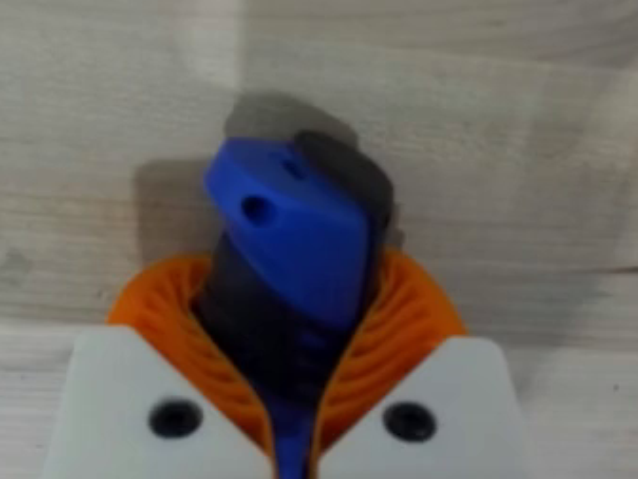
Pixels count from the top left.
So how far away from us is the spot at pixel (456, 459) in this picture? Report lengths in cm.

11.5 centimeters.

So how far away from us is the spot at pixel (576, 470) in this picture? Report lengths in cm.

26.6 centimeters.

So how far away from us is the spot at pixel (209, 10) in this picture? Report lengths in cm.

15.2 centimeters.

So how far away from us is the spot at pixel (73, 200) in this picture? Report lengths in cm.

17.6 centimeters.

